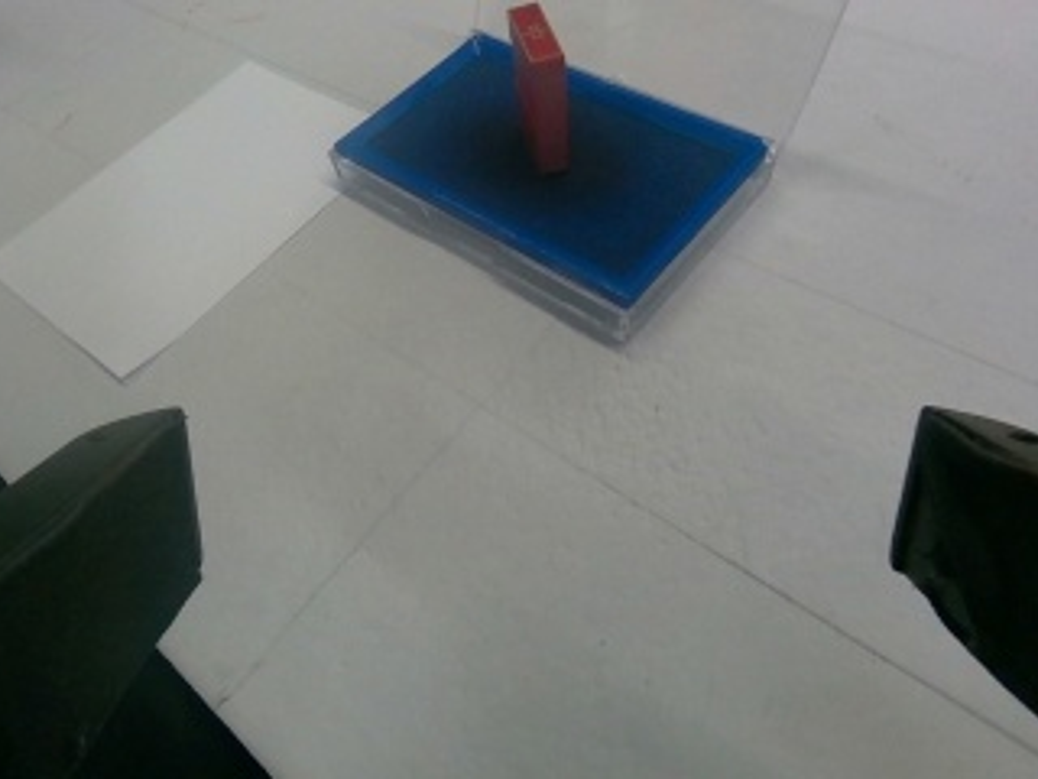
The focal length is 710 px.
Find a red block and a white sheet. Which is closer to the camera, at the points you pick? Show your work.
Red block: at (540, 86), depth ≈ 21.3 cm
White sheet: at (157, 209), depth ≈ 28.5 cm
Compare the depths: 21.3 < 28.5
Closer: red block
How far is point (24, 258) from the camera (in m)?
0.281
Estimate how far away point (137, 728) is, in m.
0.177
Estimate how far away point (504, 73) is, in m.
0.277
